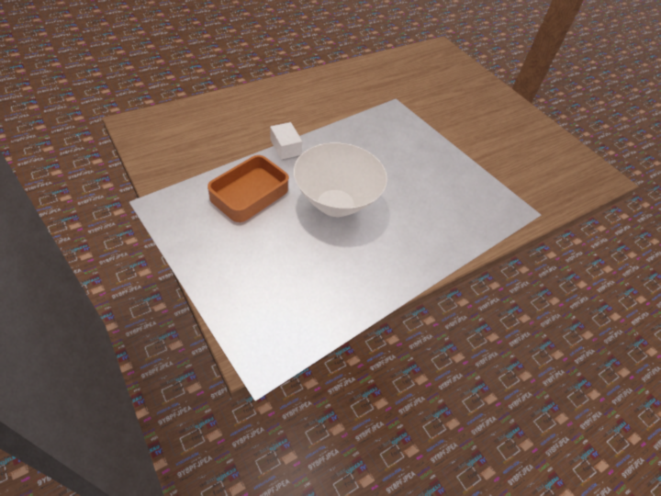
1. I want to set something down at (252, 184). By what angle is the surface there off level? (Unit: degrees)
about 0°
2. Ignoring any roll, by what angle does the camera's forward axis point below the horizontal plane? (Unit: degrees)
about 52°
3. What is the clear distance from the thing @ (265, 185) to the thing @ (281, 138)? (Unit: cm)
about 4.1 centimeters
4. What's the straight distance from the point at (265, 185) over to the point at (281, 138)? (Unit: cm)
about 10.8 centimeters
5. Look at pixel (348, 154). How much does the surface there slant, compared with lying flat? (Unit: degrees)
about 62°
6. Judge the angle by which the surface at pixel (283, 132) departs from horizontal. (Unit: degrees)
about 0°
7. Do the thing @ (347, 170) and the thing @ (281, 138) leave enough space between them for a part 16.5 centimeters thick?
no
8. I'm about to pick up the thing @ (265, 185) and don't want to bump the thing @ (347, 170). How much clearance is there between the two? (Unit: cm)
about 3.1 centimeters
